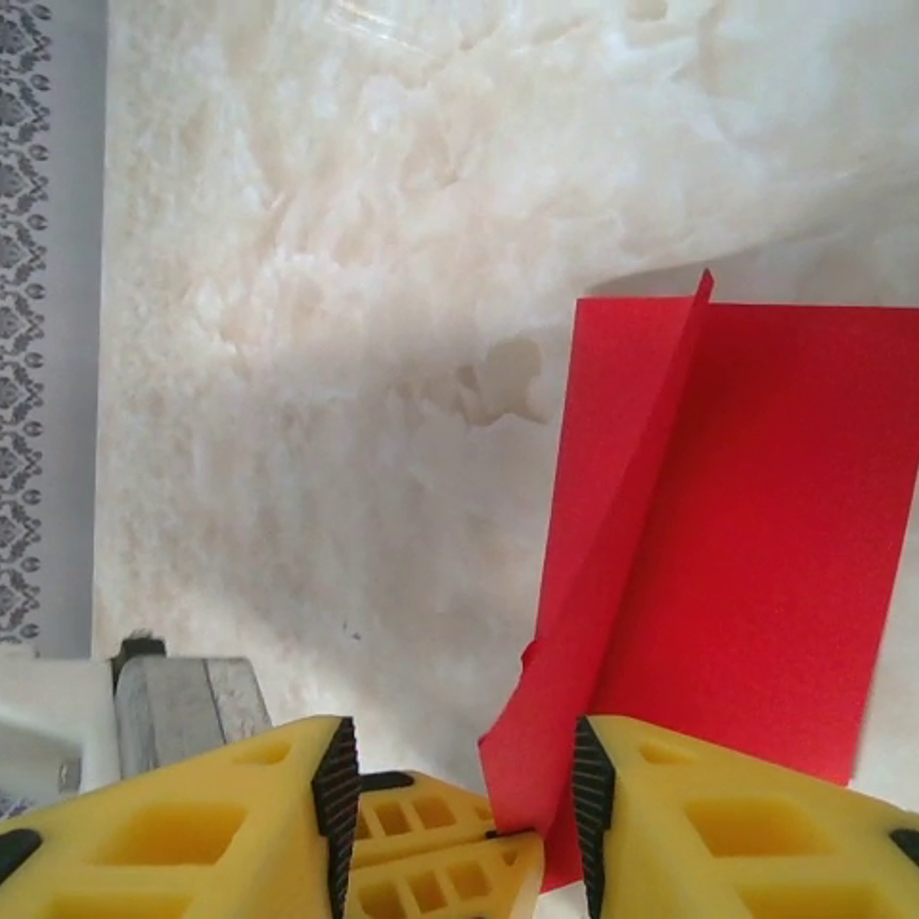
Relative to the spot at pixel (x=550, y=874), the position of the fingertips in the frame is higher.
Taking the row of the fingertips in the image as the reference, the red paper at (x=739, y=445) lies above it.
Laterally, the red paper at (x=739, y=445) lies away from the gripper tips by 2.5 in to the right.
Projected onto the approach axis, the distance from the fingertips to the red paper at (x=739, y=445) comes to 3.4 in.
